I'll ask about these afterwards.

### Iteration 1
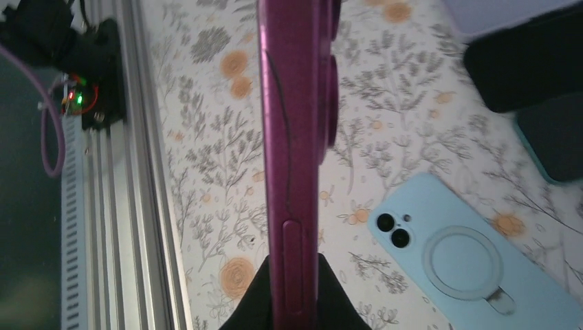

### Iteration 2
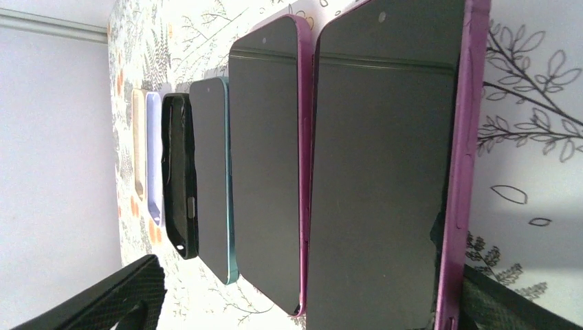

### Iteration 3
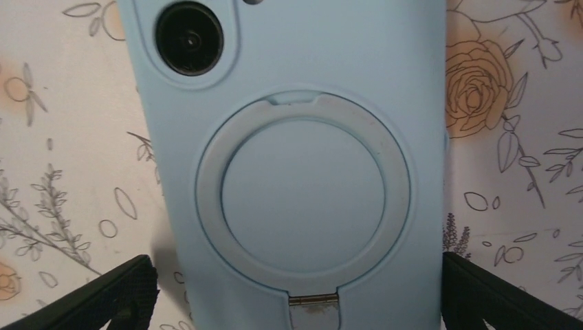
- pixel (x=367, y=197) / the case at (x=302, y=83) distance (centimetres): 3.4
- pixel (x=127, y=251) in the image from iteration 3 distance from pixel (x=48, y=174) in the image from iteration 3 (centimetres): 3.4
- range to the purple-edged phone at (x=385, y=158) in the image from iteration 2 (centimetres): 9.4
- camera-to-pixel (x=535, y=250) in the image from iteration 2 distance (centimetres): 7.5
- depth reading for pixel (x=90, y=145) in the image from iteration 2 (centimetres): 70.9
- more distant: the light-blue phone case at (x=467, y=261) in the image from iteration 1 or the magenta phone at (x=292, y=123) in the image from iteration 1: light-blue phone case
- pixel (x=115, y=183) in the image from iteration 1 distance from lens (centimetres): 38.4
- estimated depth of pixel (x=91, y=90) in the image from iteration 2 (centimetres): 69.9
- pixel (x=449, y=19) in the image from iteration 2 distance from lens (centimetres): 7.5
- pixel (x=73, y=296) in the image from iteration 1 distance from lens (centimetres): 35.0
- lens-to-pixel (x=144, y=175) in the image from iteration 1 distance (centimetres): 37.8
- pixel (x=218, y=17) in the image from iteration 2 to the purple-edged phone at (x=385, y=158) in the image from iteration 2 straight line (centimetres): 17.6
